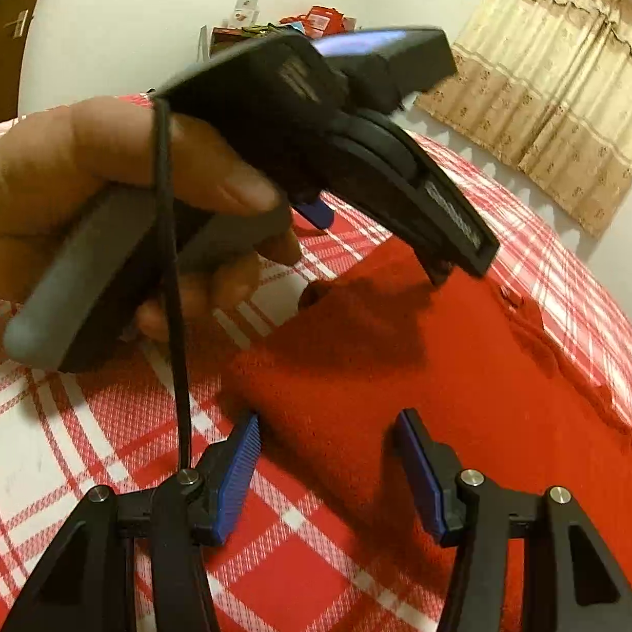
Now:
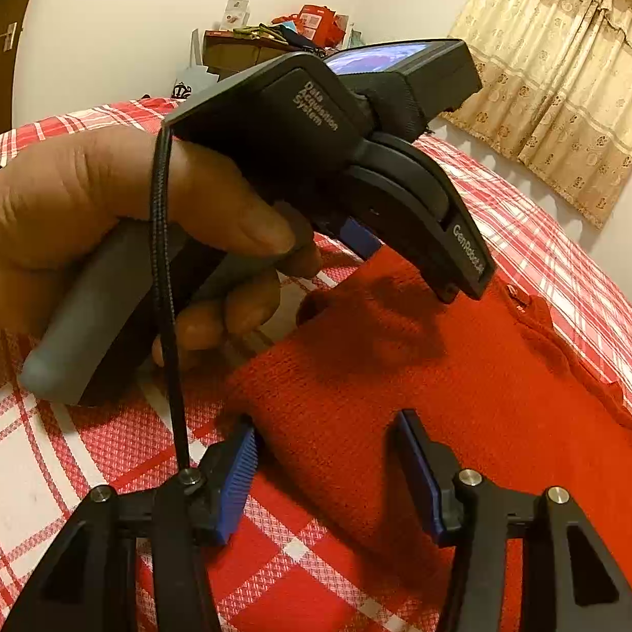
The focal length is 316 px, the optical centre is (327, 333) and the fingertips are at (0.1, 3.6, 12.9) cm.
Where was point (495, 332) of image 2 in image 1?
[487, 329]
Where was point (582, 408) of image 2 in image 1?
[572, 407]
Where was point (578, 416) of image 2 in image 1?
[569, 413]
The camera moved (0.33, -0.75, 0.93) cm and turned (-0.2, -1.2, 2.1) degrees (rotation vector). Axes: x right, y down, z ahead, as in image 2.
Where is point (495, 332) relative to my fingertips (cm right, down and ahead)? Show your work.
Same point in image 1: (487, 329)
Lens distortion: too large to triangulate
Estimated depth ≈ 18.6 cm
Right of the camera ≈ 11.0 cm
Down from the camera ≈ -0.1 cm
Offset = (right, down, depth) - fingertips = (11.0, -0.1, 18.6) - (0.1, 3.6, 12.9) = (10.9, -3.7, 5.7) cm
Between the fingers? no
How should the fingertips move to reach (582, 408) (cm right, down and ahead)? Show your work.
Same point in image 1: (572, 407)
Lens distortion: too large to triangulate
Estimated depth ≈ 18.6 cm
Right of the camera ≈ 20.4 cm
Down from the camera ≈ 5.9 cm
Offset = (right, down, depth) - fingertips = (20.4, 5.9, 18.6) - (0.1, 3.6, 12.9) = (20.3, 2.3, 5.7) cm
Between the fingers? no
